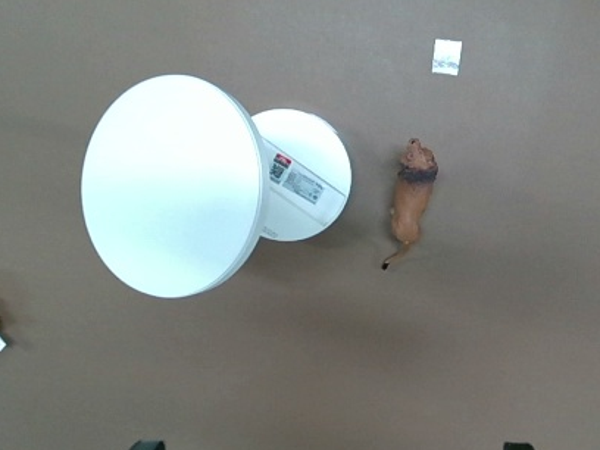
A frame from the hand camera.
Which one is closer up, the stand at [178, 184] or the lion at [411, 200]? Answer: stand
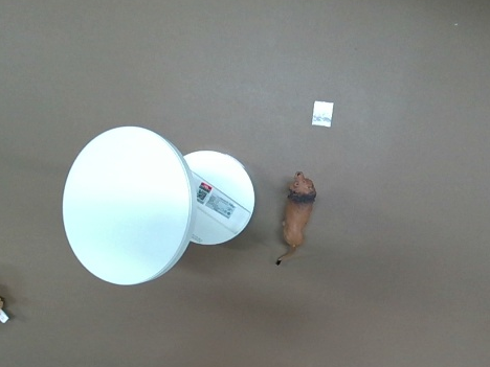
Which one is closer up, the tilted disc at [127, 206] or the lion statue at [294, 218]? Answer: tilted disc
